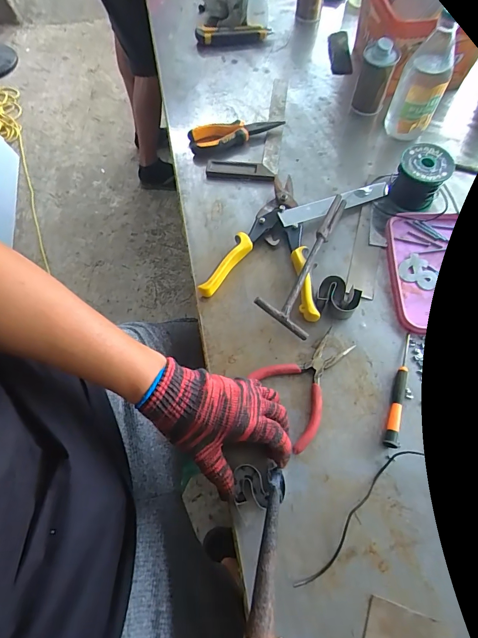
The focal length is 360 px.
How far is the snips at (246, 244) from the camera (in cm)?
51.6
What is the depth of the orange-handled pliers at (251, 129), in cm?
60.9
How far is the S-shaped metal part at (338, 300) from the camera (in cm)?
47.2
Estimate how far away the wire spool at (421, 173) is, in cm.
52.8
